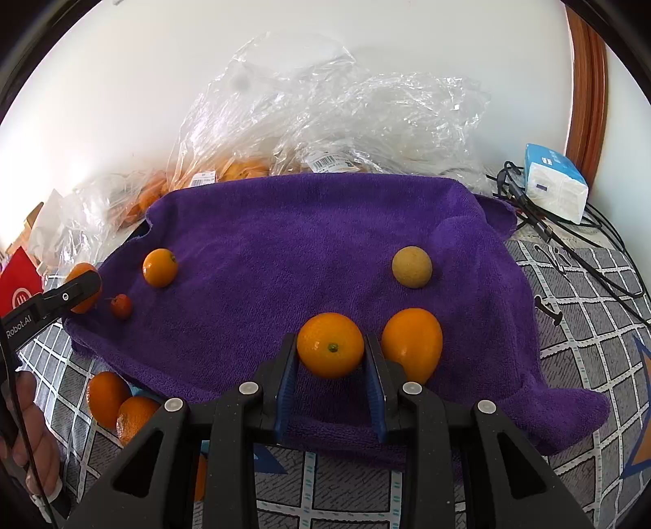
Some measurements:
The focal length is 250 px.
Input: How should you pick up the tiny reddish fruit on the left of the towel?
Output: Close the jaws slowly and grip it lightly so it isn't squashed.
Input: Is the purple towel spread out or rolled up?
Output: It is spread out, with some wrinkles and bunched edges.
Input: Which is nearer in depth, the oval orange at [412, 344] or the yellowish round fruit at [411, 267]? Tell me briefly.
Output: Pretty sure it's the oval orange.
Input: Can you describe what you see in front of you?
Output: A purple towel is spread over a grey patterned cloth, with several orange fruits and a tan round one lying on and around it. Clear plastic bags, some holding more orange fruit, sit behind the towel, and black cables and a small blue and white box are at the right. Black gripper jaws reach in from the bottom, and a hand is visible at the left.
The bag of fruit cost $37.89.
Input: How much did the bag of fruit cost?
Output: $37.89
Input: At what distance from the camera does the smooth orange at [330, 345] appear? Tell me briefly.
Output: It's about 9.9 cm away.
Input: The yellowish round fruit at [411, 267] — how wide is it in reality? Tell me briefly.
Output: Looks like 2.6 cm.
